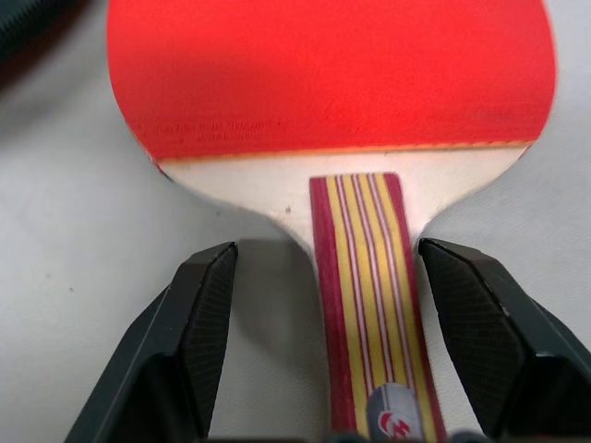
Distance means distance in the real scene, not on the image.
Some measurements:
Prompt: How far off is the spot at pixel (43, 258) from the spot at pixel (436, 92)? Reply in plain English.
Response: Approximately 12.8 centimeters.

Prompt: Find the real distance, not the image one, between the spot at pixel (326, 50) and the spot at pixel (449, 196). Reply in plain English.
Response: About 5.6 centimeters, straight-line.

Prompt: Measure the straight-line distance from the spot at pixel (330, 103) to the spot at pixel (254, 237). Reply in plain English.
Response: Around 4.6 centimeters, point to point.

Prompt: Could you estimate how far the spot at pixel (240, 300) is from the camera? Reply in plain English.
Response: The spot at pixel (240, 300) sits about 10.6 centimeters away.

